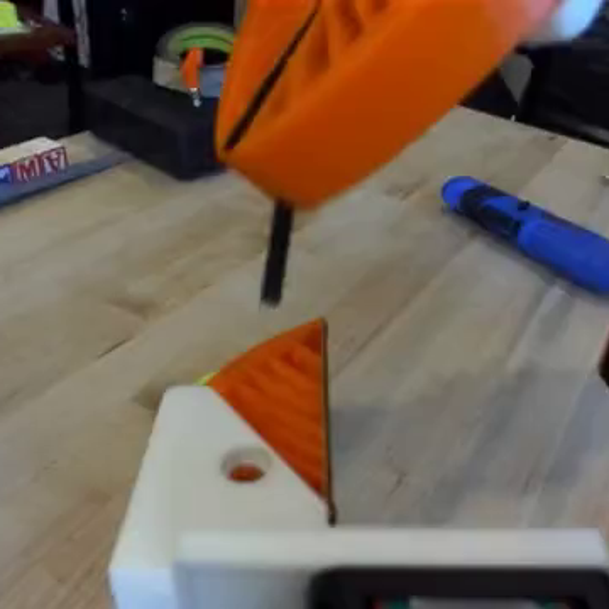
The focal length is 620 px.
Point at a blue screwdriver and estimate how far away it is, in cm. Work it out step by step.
Pixel: (559, 244)
Opposite edges: (533, 258), (554, 215)
Span in pixels = sqrt((554 - 533)^2 + (258 - 215)^2) = 48 px
Real span ≈ 4.4 cm
Distance = focal length * real span / span in pixels = 620 * 4.4 / 48 = 56.8 cm
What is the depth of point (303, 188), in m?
0.102
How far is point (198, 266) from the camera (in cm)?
51.9
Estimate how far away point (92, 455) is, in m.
0.350
